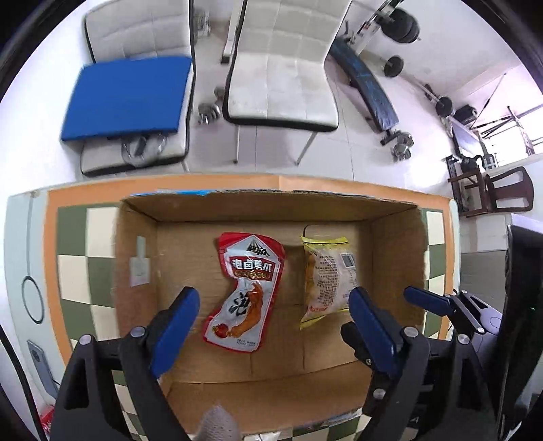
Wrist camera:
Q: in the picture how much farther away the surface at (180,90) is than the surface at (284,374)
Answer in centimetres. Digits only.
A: 24.6
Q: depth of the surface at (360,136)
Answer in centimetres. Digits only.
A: 120.8
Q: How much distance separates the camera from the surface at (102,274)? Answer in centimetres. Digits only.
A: 23.7
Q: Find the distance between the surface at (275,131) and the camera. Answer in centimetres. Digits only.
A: 107.9
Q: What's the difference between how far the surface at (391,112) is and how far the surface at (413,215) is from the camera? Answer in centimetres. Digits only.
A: 97.0
